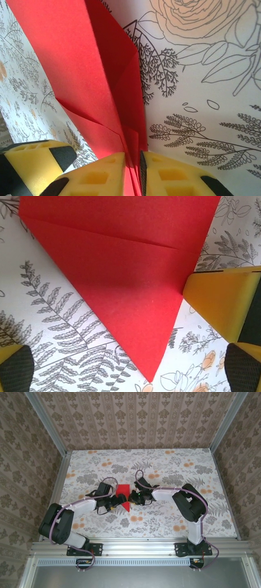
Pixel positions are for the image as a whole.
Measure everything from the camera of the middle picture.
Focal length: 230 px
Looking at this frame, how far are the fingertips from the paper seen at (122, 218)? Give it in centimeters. Approx. 6 centimeters.
